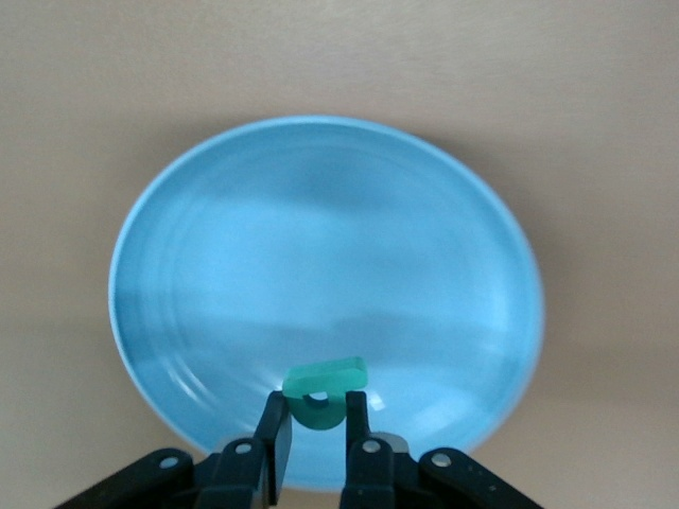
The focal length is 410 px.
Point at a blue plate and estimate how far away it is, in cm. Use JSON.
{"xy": [298, 241], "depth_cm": 20.1}
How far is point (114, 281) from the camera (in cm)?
19.2
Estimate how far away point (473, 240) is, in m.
0.187
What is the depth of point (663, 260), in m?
0.200
